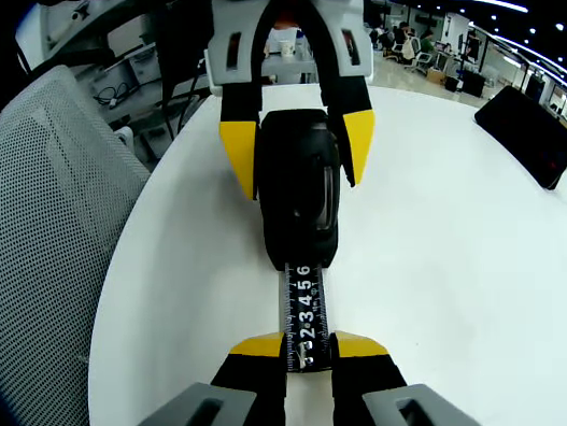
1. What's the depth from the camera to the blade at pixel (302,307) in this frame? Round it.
~0.12 m
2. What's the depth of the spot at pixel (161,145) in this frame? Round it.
~1.24 m
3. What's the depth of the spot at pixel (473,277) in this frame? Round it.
~0.13 m
